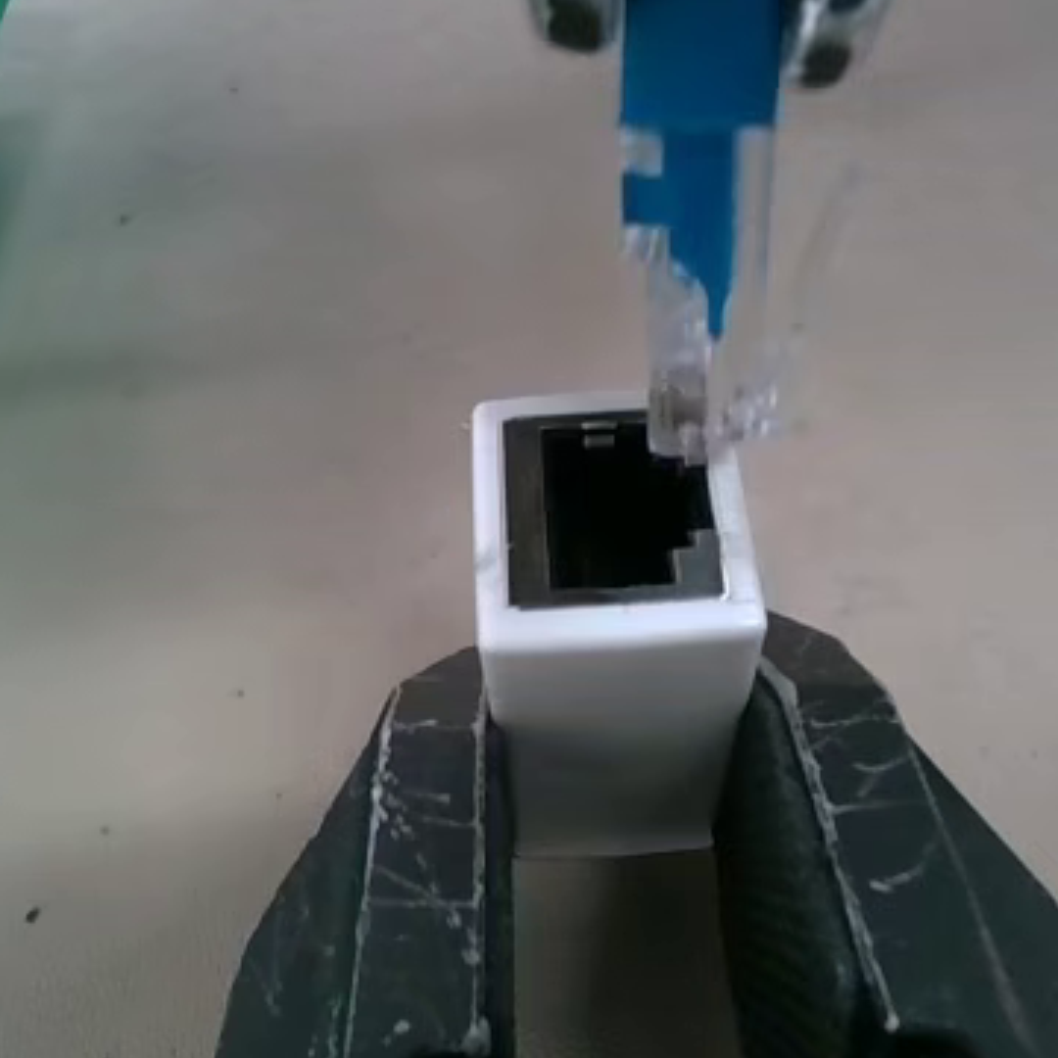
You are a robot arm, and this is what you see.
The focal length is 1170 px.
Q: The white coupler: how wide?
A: 1.8 centimeters
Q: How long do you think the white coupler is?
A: 3.6 centimeters
